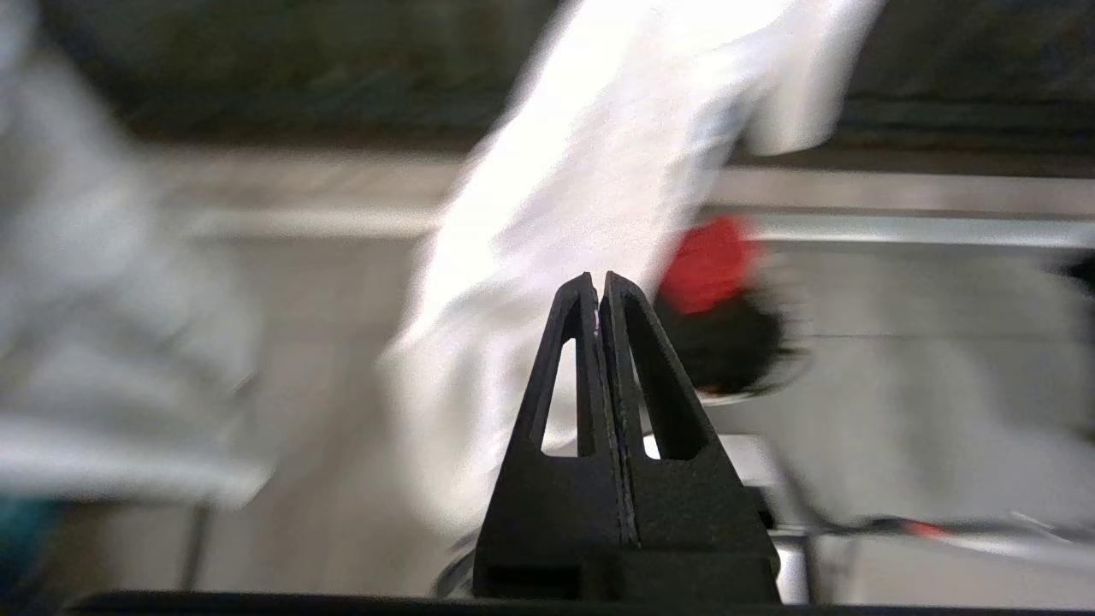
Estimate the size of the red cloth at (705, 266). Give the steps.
Real size ≈ 18.6 cm
Edge pixels: (663, 295), (748, 238)
Apparent size = √((748 − 663)² + (295 − 238)²) = 102 px
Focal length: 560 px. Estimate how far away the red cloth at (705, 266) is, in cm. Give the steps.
Depth = focal length × real size / apparent size = 560 × 18.6 / 102 = 102.1 cm
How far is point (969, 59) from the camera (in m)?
0.972
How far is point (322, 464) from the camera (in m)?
1.167
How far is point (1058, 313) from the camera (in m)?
1.455
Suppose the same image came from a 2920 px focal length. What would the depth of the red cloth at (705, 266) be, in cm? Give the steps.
Depth = focal length × real size / apparent size = 2920 × 18.6 / 102 = 532.5 cm
